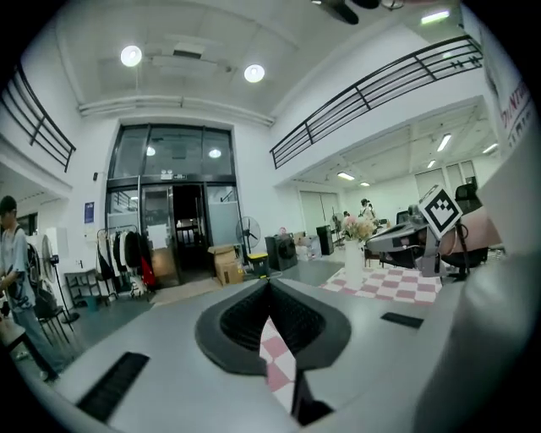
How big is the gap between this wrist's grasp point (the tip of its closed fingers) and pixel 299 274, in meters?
2.910

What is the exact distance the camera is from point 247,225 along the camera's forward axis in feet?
10.982

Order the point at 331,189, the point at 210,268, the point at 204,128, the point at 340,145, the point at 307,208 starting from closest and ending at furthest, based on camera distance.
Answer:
the point at 340,145
the point at 210,268
the point at 204,128
the point at 307,208
the point at 331,189

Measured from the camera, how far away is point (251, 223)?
3.344 metres

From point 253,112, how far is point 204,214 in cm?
361.5

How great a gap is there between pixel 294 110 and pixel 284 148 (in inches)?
51.51

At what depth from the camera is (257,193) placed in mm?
3764

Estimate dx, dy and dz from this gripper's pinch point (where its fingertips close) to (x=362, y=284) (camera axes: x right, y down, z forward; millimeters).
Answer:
(477, 288, 407)

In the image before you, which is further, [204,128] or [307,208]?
[307,208]

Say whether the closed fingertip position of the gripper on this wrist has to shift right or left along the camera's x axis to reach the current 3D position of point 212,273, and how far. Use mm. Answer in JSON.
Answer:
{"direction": "left", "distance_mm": 1381}

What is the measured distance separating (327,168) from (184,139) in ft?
14.623

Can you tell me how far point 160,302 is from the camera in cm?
169.7

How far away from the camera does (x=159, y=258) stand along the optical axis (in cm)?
237.3

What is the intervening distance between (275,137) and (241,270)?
4.383 m

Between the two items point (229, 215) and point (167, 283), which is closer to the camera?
point (167, 283)

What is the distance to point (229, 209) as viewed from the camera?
11.725ft

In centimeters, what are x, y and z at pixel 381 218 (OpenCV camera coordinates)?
(570.9, 5.0, 510.1)

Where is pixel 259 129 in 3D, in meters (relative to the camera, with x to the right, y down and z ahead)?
(-0.261, -3.260, 4.181)

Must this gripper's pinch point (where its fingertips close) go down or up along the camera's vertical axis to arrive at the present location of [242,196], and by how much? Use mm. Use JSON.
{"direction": "up", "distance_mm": 637}

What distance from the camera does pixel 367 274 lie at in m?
0.588

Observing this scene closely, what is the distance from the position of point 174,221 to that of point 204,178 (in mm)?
1397

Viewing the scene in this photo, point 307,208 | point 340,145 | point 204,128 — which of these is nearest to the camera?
point 340,145

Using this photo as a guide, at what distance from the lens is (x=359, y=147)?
2375 millimetres

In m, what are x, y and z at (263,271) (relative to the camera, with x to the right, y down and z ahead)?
(-0.080, 1.178, 2.638)

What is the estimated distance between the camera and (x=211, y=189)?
132.94 inches

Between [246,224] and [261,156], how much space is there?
2.350 meters
